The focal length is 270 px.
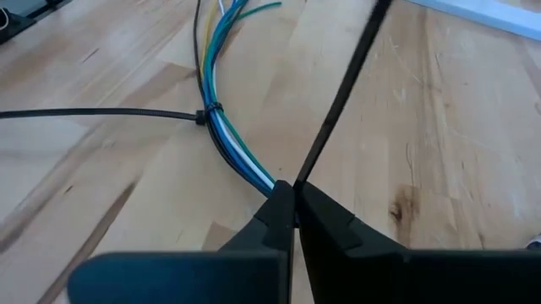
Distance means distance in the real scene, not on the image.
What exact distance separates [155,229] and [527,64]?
355 millimetres

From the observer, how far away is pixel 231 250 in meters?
0.058

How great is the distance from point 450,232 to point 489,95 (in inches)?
5.86

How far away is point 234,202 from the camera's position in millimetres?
142

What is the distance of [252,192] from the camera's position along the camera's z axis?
0.147 meters

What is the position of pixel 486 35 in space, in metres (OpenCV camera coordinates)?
(0.232, -0.124, 0.293)

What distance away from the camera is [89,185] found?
0.450 feet

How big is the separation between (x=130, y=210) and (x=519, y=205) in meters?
0.220

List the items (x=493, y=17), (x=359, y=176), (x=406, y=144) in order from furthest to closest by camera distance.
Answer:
(x=493, y=17) > (x=406, y=144) > (x=359, y=176)

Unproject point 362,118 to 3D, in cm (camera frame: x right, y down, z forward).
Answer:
(6.4, -2.3, 19.2)

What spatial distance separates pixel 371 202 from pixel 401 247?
9.6 centimetres

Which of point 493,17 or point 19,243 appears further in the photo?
point 493,17

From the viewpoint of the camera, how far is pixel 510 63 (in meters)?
0.264

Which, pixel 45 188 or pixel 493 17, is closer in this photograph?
pixel 45 188

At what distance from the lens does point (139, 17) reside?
0.230 meters

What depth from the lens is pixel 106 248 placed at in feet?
0.395

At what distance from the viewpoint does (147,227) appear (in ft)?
0.421
